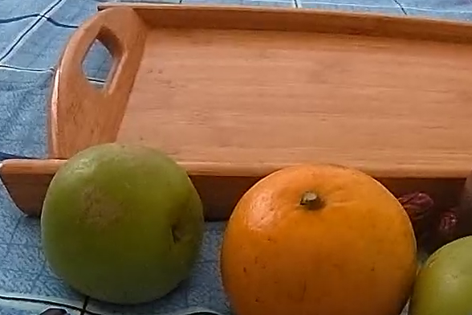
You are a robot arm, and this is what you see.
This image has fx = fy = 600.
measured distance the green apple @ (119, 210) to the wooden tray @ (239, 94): 17.9 centimeters
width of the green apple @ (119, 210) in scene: 5.7 centimeters
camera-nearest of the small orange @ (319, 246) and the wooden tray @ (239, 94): the small orange
